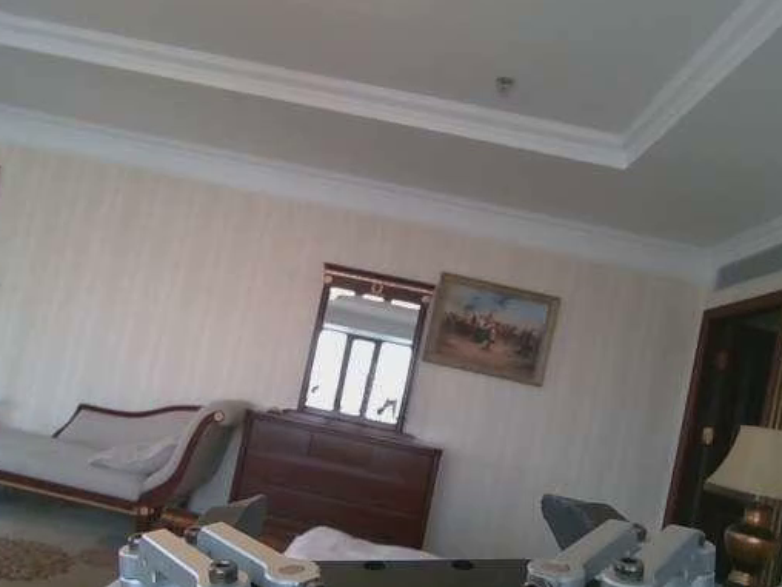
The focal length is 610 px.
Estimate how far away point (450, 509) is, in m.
3.845
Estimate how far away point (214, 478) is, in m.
3.790
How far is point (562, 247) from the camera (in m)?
3.940
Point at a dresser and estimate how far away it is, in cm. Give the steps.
Pixel: (359, 479)
Endpoints: (235, 468), (429, 507)
Span in pixels = √((429 − 235)² + (507 − 468)²) = 198 px
Physical span ≈ 113.4 cm
Depth = focal length × physical span ÷ span in pixels = 610 × 113.4 ÷ 198 = 349.4 cm
